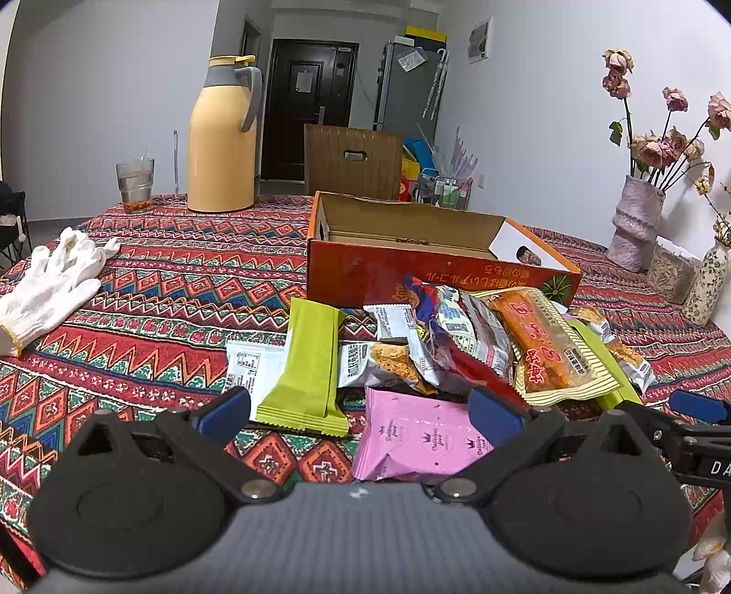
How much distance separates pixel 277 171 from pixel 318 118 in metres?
0.978

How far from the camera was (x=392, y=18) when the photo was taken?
347.8 centimetres

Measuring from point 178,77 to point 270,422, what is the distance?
2978 millimetres

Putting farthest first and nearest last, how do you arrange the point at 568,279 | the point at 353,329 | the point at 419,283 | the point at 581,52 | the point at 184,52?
1. the point at 184,52
2. the point at 581,52
3. the point at 568,279
4. the point at 353,329
5. the point at 419,283

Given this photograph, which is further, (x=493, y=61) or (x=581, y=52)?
(x=493, y=61)

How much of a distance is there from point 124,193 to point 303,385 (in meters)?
0.614

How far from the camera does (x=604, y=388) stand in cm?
20.7

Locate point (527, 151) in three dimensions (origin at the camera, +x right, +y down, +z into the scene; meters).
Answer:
(0.820, -0.758, 1.415)

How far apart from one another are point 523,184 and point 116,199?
3.199 metres

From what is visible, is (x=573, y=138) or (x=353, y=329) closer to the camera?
(x=353, y=329)

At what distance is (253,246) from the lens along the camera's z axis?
0.468 metres

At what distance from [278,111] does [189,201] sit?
14.590 feet

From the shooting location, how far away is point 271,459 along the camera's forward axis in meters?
0.185

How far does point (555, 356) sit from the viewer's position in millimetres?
246

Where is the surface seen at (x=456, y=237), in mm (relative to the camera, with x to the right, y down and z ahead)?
(163, -116, 559)

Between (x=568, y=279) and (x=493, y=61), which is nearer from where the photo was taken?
(x=568, y=279)

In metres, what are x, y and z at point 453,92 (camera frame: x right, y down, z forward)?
(0.774, -1.762, 2.356)

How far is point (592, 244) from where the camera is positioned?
82.3cm

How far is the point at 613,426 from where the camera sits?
0.072 metres

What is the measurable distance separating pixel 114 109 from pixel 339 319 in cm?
319.8

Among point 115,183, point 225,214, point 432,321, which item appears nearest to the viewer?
point 432,321

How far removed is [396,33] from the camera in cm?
360.7

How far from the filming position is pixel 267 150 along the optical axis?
14.469 ft
